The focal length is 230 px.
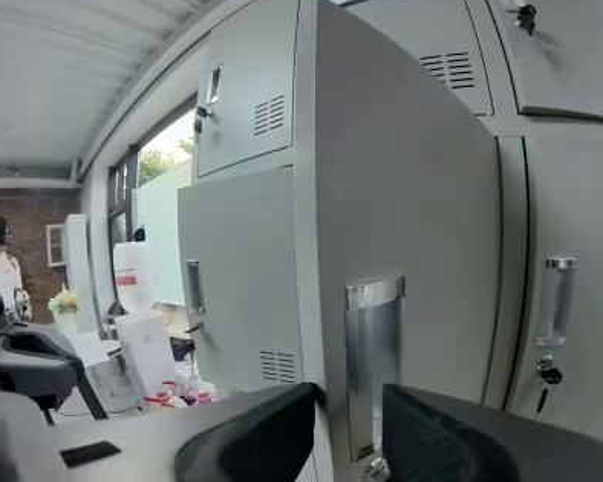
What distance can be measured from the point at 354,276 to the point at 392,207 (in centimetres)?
4.1

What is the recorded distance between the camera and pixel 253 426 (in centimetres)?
5.9

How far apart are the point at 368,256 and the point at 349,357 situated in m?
0.05

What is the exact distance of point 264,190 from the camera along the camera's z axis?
39.2 centimetres

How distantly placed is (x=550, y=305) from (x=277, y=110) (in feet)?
1.63

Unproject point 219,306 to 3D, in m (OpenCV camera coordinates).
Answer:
(-0.160, 0.123, 0.433)

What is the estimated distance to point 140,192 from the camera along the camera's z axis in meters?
2.58

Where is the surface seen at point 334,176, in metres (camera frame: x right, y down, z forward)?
(0.014, -0.029, 0.103)

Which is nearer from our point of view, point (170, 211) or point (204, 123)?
point (204, 123)

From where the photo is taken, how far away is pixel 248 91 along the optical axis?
1.435ft

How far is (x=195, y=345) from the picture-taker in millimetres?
463

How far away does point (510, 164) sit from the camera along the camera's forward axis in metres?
0.20

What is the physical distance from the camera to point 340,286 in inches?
3.86

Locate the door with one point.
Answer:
(400,141)

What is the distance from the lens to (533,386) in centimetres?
16.3

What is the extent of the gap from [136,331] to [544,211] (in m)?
1.92

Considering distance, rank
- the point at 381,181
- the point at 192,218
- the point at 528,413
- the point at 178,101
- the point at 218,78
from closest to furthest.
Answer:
the point at 381,181, the point at 528,413, the point at 192,218, the point at 218,78, the point at 178,101

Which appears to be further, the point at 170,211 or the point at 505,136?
the point at 170,211
